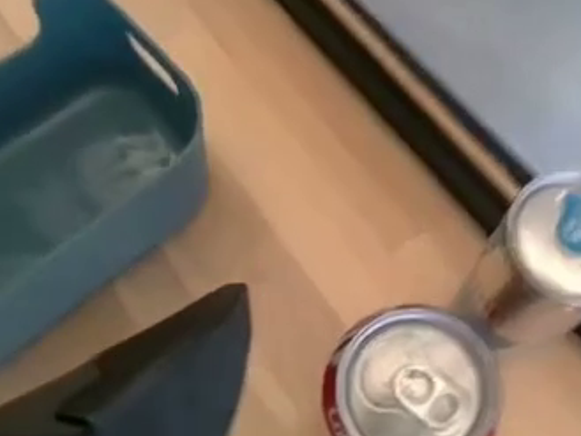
What distance separates the spot at 461,299 from the camera? Measure in centimeters. Round it. Answer in JSON. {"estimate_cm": 30}
What distance separates the spot at 230,101 from the camera? Measure in centimeters. Round it. Answer in JSON. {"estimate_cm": 39}
What distance separates the spot at 345,53 from the camera? Measure in centimeters. Round it. Answer in JSON. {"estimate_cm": 38}
